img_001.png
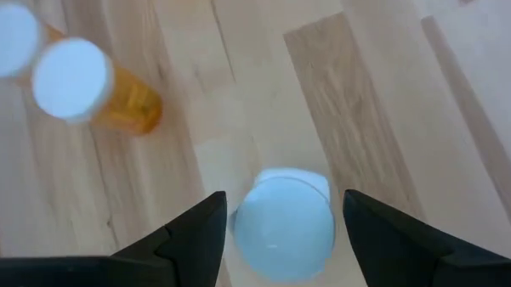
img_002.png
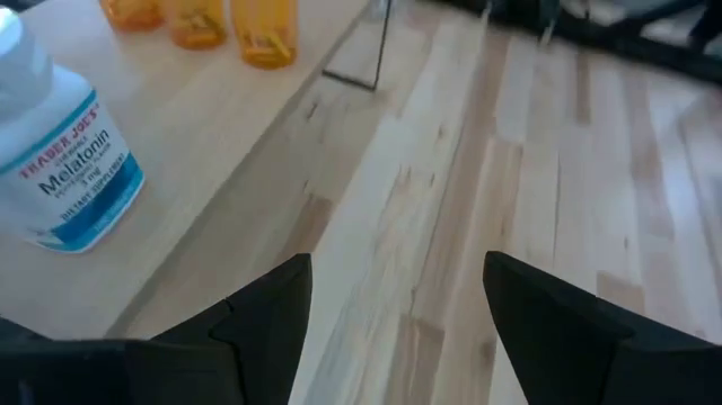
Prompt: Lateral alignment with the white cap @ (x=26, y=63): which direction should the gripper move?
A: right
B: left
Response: B

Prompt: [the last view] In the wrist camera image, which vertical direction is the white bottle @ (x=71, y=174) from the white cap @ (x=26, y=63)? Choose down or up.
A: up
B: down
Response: B

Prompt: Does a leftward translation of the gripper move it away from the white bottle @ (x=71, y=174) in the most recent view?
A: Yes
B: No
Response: B

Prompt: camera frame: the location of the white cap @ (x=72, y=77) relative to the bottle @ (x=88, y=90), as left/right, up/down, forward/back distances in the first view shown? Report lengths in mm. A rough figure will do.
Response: Left: 10 mm, up: 7 mm and forward: 2 mm

